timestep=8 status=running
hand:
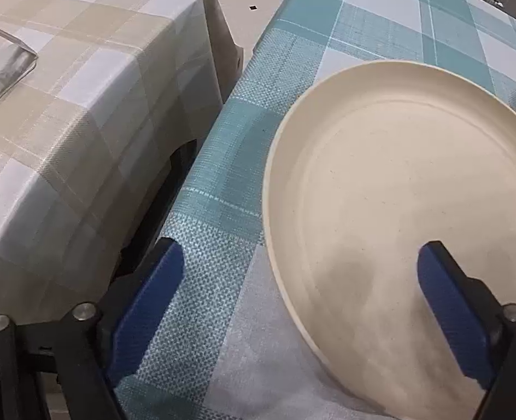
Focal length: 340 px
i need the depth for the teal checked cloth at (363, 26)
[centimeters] About 26.2 centimeters.
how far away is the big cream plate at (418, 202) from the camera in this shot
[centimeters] About 18.4 centimeters.
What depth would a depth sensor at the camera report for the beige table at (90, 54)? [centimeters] About 35.2 centimeters.
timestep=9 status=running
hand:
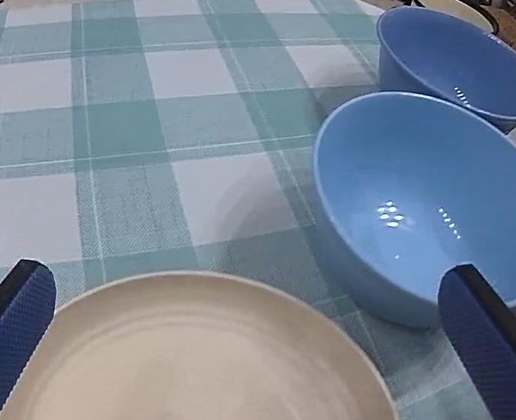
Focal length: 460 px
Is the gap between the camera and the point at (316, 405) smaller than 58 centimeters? Yep.
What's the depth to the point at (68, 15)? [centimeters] About 52.8 centimeters.
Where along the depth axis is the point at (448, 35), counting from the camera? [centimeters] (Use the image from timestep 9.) About 48.8 centimeters.
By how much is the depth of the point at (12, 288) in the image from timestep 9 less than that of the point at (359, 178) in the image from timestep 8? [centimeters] 9.7 centimeters.
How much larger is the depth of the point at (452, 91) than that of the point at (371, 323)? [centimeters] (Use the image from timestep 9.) About 17.1 centimeters.
